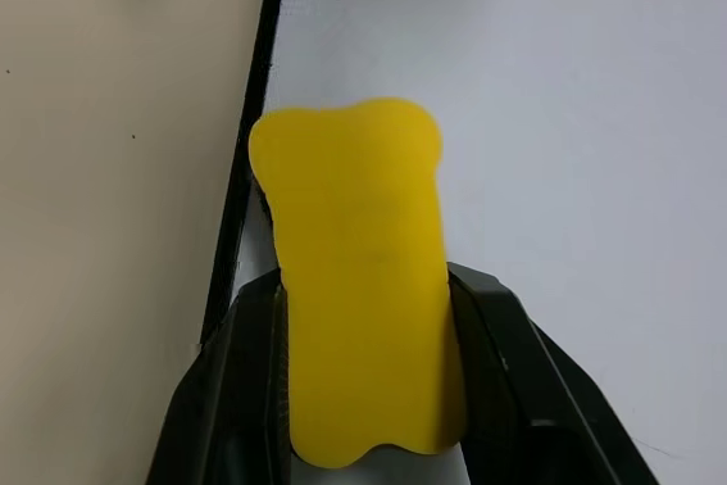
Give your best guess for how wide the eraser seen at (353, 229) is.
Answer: 2.8 cm
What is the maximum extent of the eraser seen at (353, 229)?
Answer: 6.0 cm
